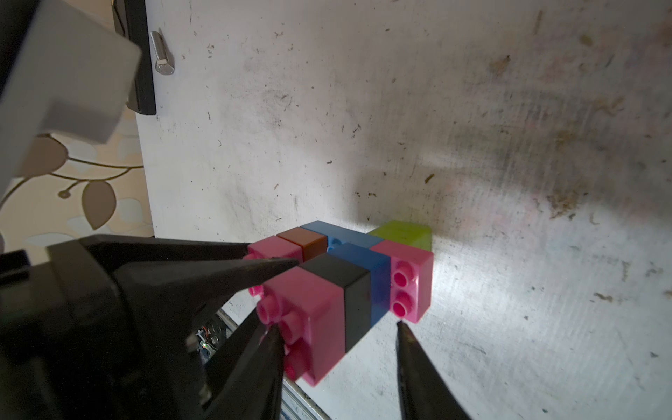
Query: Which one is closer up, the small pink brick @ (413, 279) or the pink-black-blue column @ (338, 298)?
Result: pink-black-blue column
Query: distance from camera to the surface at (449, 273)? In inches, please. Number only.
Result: 6.5
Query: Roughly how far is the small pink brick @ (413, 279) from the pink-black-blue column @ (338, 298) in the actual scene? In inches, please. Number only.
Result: 1.8
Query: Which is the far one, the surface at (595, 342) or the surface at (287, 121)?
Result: surface at (287, 121)
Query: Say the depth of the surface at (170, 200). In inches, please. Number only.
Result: 17.8
